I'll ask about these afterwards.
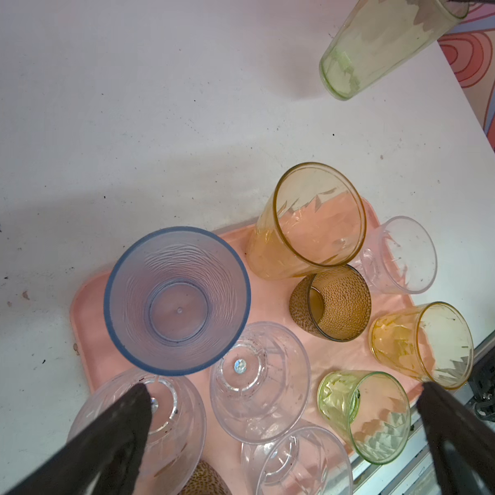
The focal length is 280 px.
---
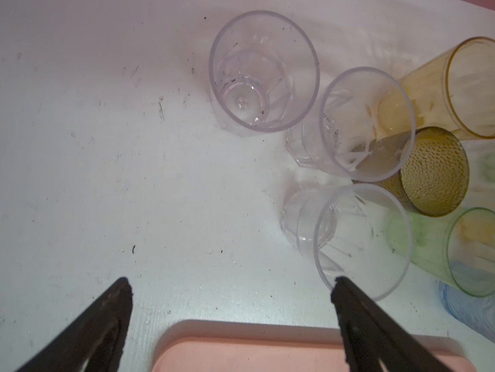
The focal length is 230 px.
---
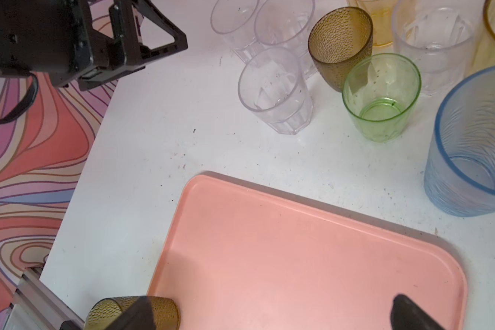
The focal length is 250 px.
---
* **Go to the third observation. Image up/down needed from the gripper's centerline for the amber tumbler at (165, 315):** Down
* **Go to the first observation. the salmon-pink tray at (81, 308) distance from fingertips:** 254 mm
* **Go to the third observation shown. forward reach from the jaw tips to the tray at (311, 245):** 174 mm
